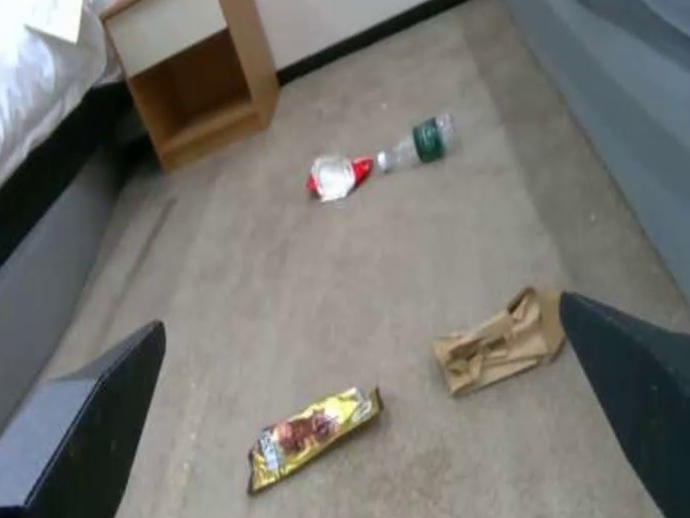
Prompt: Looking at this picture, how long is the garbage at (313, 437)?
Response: 20.2 cm, roughly.

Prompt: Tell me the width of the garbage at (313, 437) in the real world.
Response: Looks like 6.7 cm.

